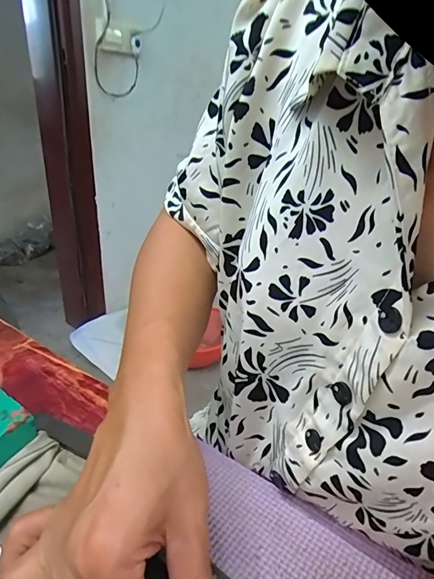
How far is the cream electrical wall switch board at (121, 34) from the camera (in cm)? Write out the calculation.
Edges: (96, 33), (141, 42)
True size ~ 15.6 cm
Size in the image = sqrt((141 - 96)**2 + (42 - 33)**2) = 46 px
Focal length ~ 400 px
Distance = focal length * true size / size in the image = 400 * 15.6 / 46 = 135.7 cm
